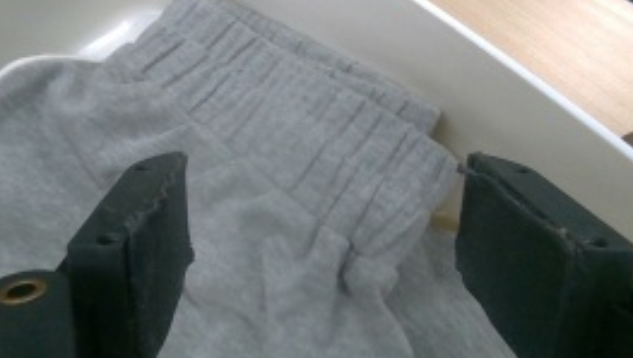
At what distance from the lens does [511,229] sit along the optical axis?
86mm

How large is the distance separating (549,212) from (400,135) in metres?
0.10

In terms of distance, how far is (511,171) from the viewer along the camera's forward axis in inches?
3.66

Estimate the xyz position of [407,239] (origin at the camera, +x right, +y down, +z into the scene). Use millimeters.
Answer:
(29, 19, 172)

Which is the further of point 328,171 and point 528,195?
point 328,171

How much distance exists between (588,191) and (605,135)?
2.0 centimetres

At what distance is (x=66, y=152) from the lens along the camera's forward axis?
20.5 centimetres

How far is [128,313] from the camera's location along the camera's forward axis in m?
0.07

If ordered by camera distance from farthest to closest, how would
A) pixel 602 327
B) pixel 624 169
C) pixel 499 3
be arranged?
pixel 499 3 > pixel 624 169 > pixel 602 327

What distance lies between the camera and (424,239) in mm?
202

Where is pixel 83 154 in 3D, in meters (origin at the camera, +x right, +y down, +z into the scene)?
(-0.093, -0.010, 0.201)

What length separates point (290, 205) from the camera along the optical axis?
18.1 centimetres

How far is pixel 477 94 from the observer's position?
0.17 meters

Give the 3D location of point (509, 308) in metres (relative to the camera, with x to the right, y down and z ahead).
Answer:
(0.030, 0.021, 0.087)

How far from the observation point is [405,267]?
0.640 ft

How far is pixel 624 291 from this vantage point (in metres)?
0.07

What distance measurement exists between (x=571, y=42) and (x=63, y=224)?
0.870 ft

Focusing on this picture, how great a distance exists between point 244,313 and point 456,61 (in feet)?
0.37

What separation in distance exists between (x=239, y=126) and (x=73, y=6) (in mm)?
121

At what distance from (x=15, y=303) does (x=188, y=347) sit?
143mm

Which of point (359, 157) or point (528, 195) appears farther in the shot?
point (359, 157)

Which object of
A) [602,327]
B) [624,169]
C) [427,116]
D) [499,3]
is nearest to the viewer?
[602,327]

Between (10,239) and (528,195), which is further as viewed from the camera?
(10,239)
